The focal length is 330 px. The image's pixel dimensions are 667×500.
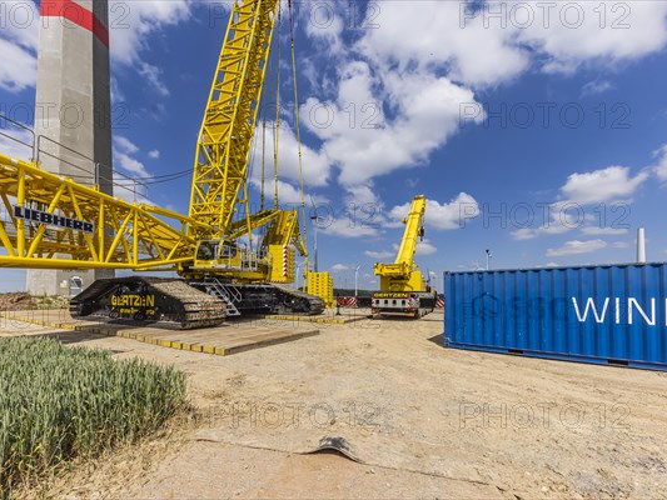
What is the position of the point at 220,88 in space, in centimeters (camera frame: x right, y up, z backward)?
(-565, 811, -1647)

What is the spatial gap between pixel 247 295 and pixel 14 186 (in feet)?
30.9

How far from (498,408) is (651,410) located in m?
2.61

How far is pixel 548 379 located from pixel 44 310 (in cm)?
2314

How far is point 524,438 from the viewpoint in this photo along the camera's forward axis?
4310mm

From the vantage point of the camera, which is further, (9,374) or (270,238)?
(270,238)

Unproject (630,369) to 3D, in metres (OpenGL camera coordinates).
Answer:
(7.45, -3.01, -8.32)

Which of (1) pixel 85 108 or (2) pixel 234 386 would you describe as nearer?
(2) pixel 234 386

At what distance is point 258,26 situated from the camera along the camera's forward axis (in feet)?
55.1

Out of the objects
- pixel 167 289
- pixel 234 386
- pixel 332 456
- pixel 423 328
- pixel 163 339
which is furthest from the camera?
pixel 423 328

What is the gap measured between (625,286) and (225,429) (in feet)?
32.9

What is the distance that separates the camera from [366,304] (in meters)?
28.6

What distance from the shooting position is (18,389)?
3.39 meters

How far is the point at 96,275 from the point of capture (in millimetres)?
22774

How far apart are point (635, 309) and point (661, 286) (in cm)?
79

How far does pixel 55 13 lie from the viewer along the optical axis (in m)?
21.8

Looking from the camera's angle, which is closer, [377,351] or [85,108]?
[377,351]

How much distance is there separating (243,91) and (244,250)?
8.13 metres

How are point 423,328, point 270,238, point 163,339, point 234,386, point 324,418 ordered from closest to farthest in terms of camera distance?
1. point 324,418
2. point 234,386
3. point 163,339
4. point 423,328
5. point 270,238

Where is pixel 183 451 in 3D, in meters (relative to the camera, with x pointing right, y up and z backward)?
(-1.65, -2.22, -3.59)

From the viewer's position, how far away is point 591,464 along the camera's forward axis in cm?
373

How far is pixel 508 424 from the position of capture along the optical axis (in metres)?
4.71

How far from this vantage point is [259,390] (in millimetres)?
5904
